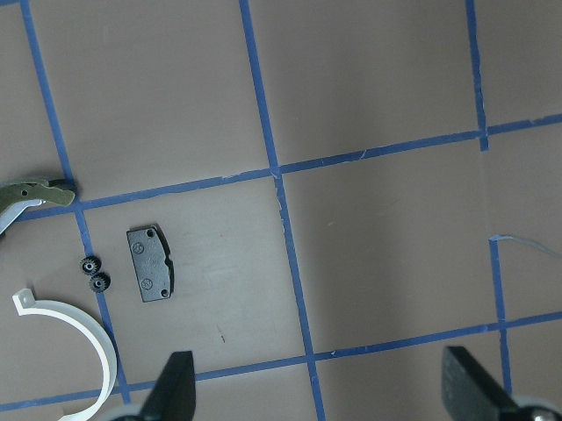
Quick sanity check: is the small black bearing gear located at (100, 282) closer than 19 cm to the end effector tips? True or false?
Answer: false
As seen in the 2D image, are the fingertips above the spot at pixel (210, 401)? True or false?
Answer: true
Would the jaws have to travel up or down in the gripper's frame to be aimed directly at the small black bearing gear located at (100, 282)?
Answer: down
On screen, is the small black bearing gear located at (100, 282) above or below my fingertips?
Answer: above
